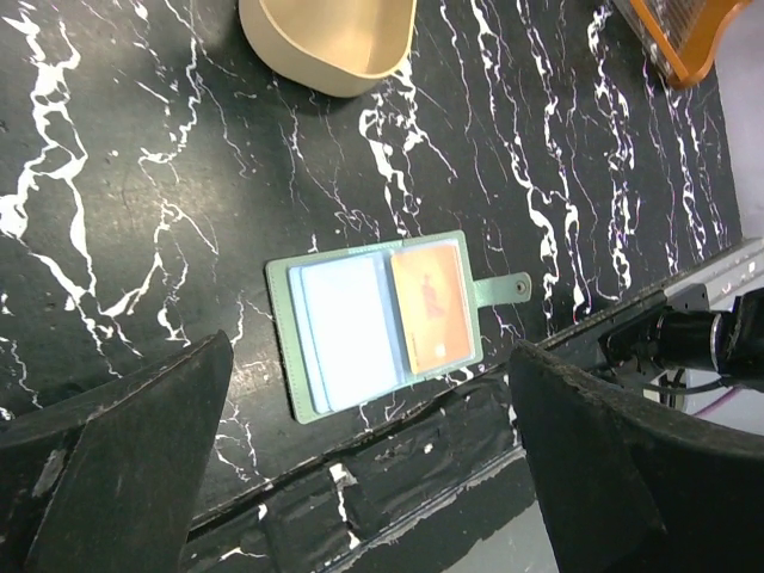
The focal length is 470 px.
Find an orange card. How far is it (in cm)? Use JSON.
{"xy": [427, 271], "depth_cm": 33.8}
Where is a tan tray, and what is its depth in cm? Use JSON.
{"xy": [336, 47], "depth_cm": 31.1}
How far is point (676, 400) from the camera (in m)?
0.511
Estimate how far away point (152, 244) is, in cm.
25.8
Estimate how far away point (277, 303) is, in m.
0.287
